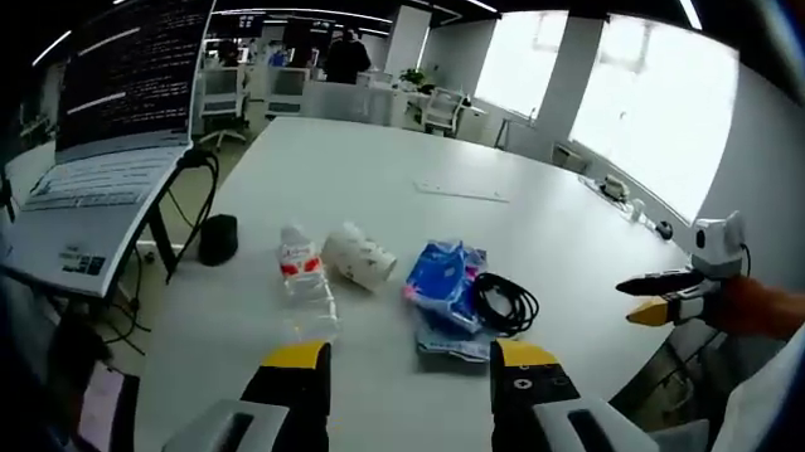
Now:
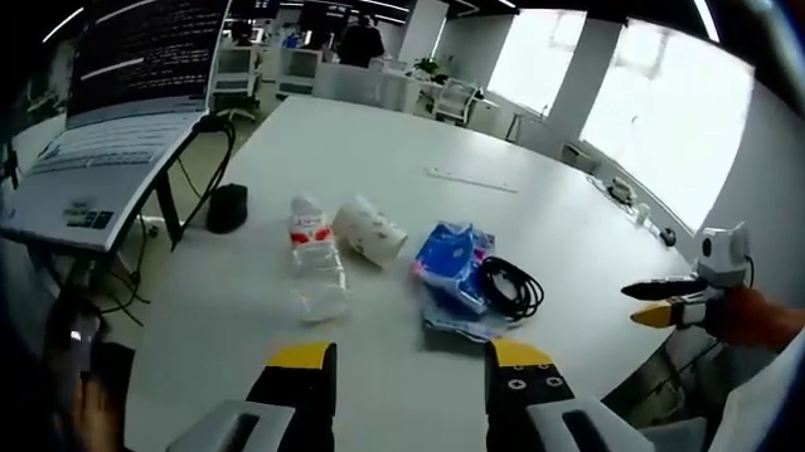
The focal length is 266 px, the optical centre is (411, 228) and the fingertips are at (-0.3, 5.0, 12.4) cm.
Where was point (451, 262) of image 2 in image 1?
[443, 283]
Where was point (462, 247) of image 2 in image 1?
[453, 266]
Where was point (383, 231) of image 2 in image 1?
[372, 257]
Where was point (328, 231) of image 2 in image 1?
[317, 260]
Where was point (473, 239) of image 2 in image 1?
[463, 257]
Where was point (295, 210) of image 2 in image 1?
[284, 240]
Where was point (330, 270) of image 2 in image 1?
[320, 301]
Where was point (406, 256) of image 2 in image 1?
[396, 279]
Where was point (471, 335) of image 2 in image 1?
[465, 355]
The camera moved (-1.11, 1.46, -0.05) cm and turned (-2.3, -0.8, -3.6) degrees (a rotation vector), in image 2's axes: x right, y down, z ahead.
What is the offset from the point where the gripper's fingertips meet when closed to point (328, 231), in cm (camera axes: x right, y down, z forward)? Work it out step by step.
Match in image 1: (317, 260)
Lens distortion: too large to triangulate
Estimated depth ≈ 28.6 cm
Right of the camera ≈ -9.2 cm
Down from the camera ≈ 0.3 cm
Offset = (right, down, depth) - fingertips = (-9.2, 0.3, 28.6) - (-0.3, 5.0, 12.4) = (-8.9, -4.7, 16.2) cm
Between the fingers? no
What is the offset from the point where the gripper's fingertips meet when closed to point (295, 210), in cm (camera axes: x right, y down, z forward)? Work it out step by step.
Match in image 1: (284, 240)
Lens distortion: too large to triangulate
Estimated depth ≈ 31.2 cm
Right of the camera ≈ -14.5 cm
Down from the camera ≈ -2.2 cm
Offset = (right, down, depth) - fingertips = (-14.5, -2.2, 31.2) - (-0.3, 5.0, 12.4) = (-14.2, -7.2, 18.8) cm
Between the fingers? no
